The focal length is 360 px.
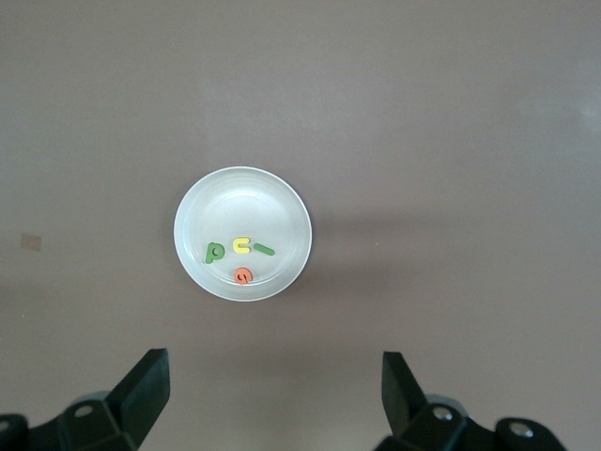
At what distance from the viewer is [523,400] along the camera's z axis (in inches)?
23.19

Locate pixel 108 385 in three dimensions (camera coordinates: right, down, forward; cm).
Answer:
(-31.9, 26.0, 59.1)

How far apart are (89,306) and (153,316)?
0.333ft

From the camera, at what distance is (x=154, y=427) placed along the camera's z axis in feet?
1.981

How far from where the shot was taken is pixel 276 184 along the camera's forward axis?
0.523 meters

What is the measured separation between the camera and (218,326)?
57.4 cm

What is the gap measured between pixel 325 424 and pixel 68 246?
19.60 inches

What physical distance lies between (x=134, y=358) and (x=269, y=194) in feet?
1.132

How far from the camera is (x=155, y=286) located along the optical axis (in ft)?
1.846

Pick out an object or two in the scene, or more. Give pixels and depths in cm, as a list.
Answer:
- beige plate (242,234): 54.5 cm

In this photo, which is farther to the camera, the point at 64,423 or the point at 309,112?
the point at 309,112

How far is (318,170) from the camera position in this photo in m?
0.533

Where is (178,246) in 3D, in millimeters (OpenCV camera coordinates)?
(-179, 28, 526)

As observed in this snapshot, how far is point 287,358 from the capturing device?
0.582 m

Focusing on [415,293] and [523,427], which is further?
[415,293]

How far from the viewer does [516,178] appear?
534 mm

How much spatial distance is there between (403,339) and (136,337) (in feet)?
1.395

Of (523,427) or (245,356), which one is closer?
(523,427)
